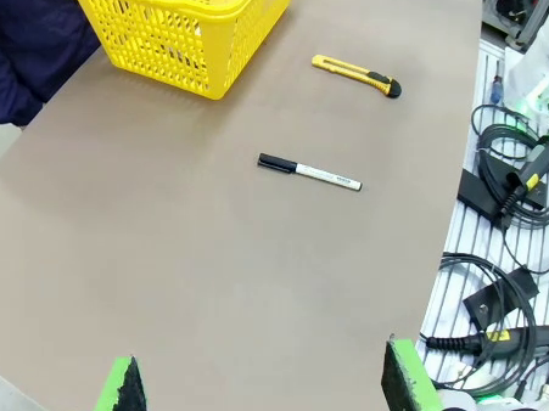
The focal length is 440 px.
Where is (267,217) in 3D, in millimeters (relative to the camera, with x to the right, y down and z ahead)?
(-9, 14, 535)

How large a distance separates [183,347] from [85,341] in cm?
11.1

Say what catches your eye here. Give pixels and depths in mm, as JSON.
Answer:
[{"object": "basket", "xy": [174, 1], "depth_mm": 433}]

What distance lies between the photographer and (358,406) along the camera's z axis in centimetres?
43.6

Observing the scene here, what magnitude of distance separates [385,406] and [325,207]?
249mm

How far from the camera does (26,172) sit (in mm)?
533

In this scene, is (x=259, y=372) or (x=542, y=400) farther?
(x=542, y=400)

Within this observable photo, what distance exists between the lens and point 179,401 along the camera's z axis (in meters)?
0.42

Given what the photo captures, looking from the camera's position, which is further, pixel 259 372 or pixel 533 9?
pixel 533 9

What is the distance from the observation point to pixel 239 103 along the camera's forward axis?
616 mm

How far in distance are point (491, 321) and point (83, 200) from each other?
0.63 metres

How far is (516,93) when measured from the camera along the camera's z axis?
0.90 m

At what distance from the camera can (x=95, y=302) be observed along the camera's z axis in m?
0.46

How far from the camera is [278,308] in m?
0.48

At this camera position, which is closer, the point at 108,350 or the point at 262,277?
the point at 108,350

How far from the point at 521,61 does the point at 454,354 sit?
69.7cm

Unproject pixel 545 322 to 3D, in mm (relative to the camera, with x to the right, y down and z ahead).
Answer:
(479, 196, 652)

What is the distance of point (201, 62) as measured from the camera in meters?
0.53
